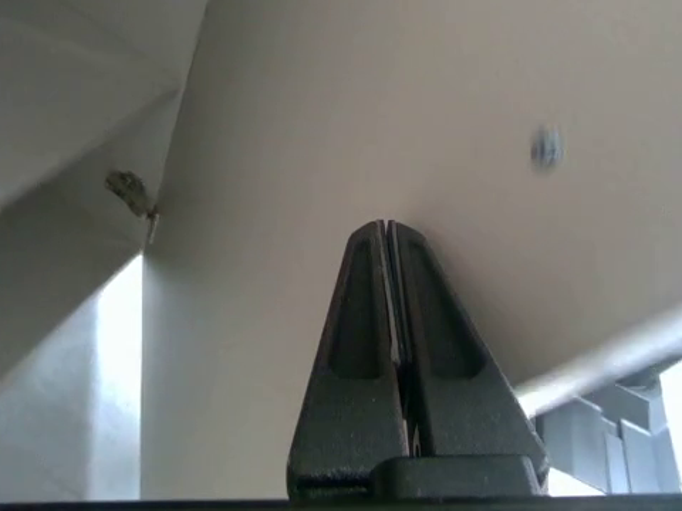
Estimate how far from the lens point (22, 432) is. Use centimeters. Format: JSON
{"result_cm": 54.7}
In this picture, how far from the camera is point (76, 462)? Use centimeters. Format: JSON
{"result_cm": 57.0}
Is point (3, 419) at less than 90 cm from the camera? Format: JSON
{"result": true}
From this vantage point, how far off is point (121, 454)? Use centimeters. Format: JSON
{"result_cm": 59.8}
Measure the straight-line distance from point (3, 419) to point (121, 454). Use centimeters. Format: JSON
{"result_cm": 14.0}
